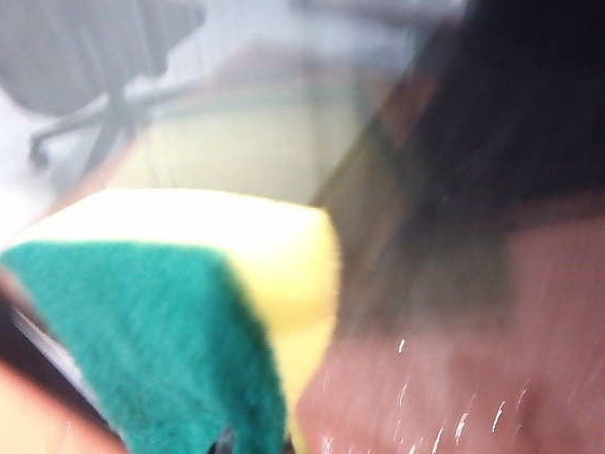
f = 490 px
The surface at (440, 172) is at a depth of 50 centimeters.
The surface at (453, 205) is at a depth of 47 centimeters.
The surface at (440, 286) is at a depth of 41 centimeters.
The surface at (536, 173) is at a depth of 48 centimeters.
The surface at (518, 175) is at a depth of 48 centimeters.
